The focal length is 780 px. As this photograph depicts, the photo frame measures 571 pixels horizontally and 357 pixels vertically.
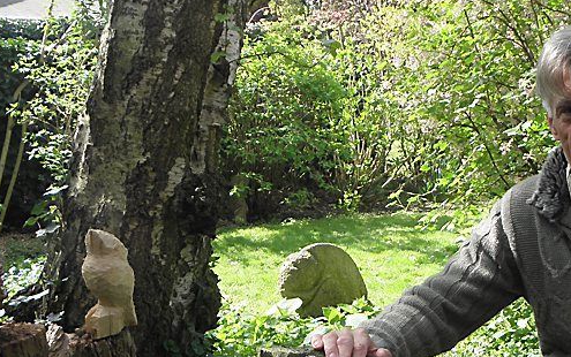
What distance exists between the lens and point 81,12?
5.02m

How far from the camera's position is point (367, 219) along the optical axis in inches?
391

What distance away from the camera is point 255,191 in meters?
10.3

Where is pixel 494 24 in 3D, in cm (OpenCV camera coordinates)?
(123, -90, 445)

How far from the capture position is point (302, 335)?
430 cm

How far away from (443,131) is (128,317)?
2528 mm

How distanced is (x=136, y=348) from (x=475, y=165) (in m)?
2.38

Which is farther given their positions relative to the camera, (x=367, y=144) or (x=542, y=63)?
(x=367, y=144)

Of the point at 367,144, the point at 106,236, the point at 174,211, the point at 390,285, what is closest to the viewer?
the point at 106,236

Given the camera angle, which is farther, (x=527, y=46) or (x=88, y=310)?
(x=527, y=46)

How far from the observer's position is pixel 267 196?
34.0ft

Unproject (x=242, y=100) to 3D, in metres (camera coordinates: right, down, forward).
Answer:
(-0.54, -1.01, 10.02)

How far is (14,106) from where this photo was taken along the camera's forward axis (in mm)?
6428

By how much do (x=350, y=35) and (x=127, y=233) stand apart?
9890 mm

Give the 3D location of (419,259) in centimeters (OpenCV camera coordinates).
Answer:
(130, 78, 752)

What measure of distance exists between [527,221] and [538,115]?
2370 millimetres

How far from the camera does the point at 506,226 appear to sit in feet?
7.18

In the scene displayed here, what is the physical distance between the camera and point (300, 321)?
4.62 metres

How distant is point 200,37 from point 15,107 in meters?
4.06

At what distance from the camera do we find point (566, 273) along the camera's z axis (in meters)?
2.08

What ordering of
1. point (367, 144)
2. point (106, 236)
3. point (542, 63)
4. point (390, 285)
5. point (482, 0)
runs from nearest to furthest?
point (542, 63) < point (106, 236) < point (482, 0) < point (390, 285) < point (367, 144)

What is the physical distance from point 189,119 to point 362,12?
1164 centimetres

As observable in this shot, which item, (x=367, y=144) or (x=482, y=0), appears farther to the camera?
(x=367, y=144)
